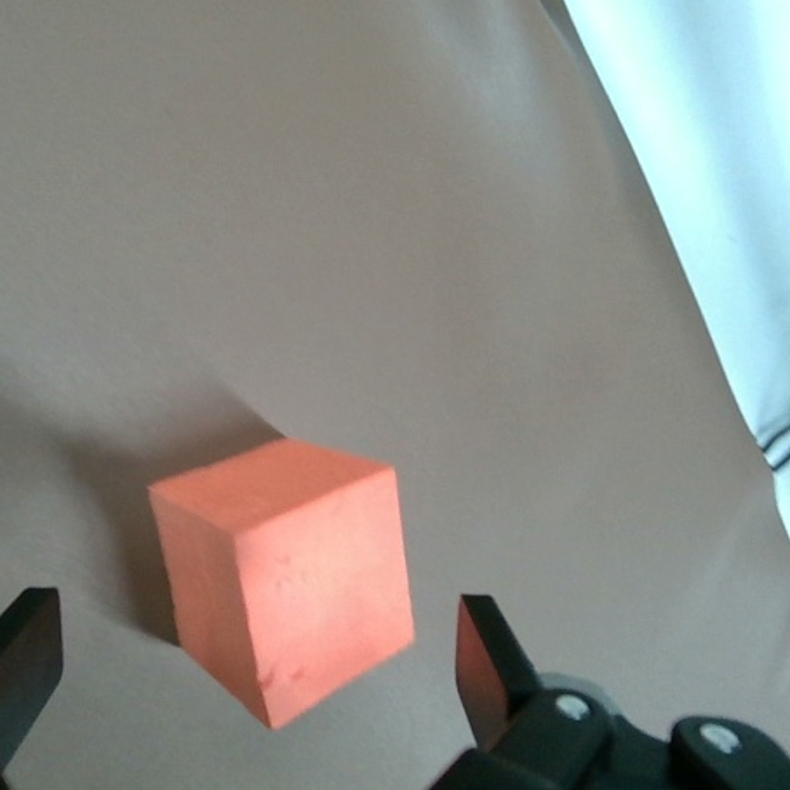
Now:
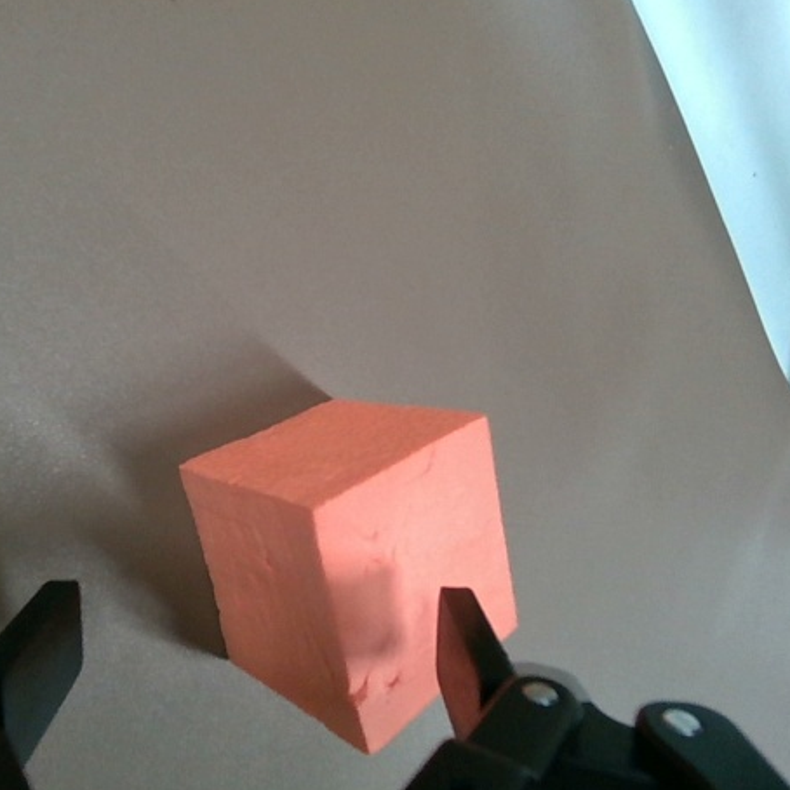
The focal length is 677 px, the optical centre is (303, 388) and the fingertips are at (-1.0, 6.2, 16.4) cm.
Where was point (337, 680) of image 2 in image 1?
[250, 670]
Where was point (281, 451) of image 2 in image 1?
[228, 483]
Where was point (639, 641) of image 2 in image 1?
[574, 663]
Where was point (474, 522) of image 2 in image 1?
[378, 553]
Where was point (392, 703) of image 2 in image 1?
[294, 691]
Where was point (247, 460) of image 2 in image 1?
[201, 488]
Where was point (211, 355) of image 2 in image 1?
[182, 399]
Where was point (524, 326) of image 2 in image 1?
[474, 379]
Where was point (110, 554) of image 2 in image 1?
[88, 555]
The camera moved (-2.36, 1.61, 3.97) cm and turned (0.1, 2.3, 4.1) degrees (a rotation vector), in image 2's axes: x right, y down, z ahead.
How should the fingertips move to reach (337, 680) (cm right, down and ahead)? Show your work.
In image 1: (250, 670)
Lens distortion: small
Corrected for the turn = (250, 670) rotated by (-0.1, -2.3, -4.1) degrees = (243, 676)
Disparity in x = 243 - 337 = -94 px
Pixels from centre = 243 - 303 = -60 px
Depth = (focal length · move right - pixels from centre · move ahead) / disparity = (677 · (-2.36) - (-60) · 3.97) / (-94) = (-1597.72 - (-238.2)) / (-94) = -1359.52 / (-94) = 14.5 cm
Right of the camera = (x - centre x) · depth / focal length = (337 - 303) · 14.5 / 677 = 0.7 cm
Down from the camera = (y - centre y) · depth / focal length = (680 - 388) · 14.5 / 677 = 6.3 cm
From the fingertips = (right, down, depth) - fingertips = (0.7, 6.3, 14.5) - (-1.0, 6.2, 16.4) = (1.7, 0.1, -1.9) cm
If I closed now, would that point be between the fingertips? yes
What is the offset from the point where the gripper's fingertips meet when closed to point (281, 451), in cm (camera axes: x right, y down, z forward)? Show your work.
In image 1: (228, 483)
Lens distortion: small
Corrected for the turn = (228, 483) rotated by (-0.1, -2.3, -4.1) degrees = (207, 491)
Disparity in x = 207 - 281 = -74 px
Pixels from centre = 207 - 303 = -96 px
Depth = (focal length · move right - pixels from centre · move ahead) / disparity = (677 · (-2.36) - (-96) · 3.97) / (-74) = (-1597.72 - (-381.12)) / (-74) = -1216.6 / (-74) = 16.4 cm
Right of the camera = (x - centre x) · depth / focal length = (281 - 303) · 16.4 / 677 = -0.5 cm
Down from the camera = (y - centre y) · depth / focal length = (451 - 388) · 16.4 / 677 = 1.5 cm
From the fingertips = (right, down, depth) - fingertips = (-0.5, 1.5, 16.4) - (-1.0, 6.2, 16.4) = (0.5, -4.7, 0.0) cm
If I closed now, would that point be between the fingertips? no
